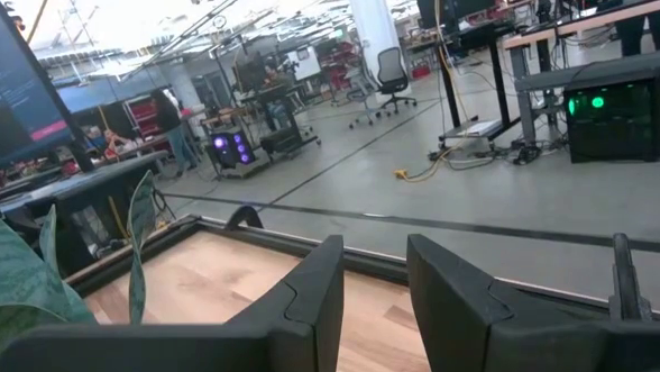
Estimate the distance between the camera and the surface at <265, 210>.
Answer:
3.56 m
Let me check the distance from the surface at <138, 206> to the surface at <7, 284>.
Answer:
0.10 m
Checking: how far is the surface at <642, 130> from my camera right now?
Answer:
2.12 m
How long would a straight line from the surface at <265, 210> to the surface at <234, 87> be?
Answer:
2.51 m
